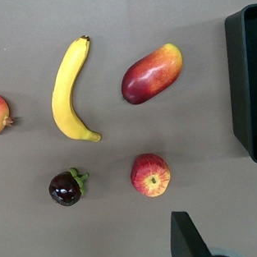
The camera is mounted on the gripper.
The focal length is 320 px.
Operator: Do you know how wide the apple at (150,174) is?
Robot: 6.8 centimetres
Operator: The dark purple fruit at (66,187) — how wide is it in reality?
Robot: 6.3 centimetres
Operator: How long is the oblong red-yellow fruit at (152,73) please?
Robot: 11.4 centimetres
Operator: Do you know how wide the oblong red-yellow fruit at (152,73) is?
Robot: 6.3 centimetres
